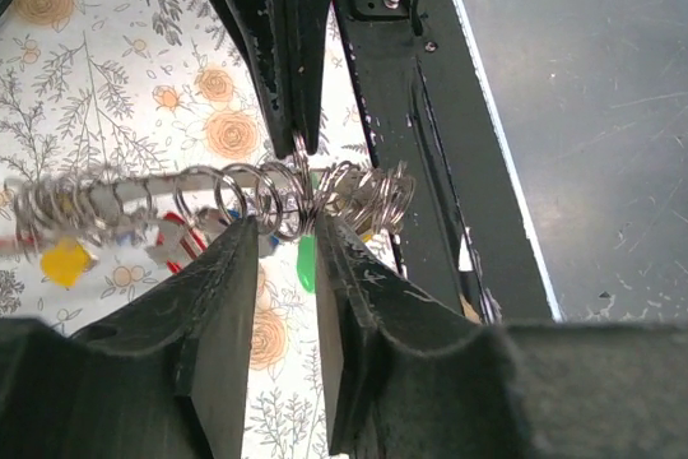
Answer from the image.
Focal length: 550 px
**Question:** How far are the gripper fingertips from the yellow key @ <65, 260>?
**Answer:** 24.5 cm

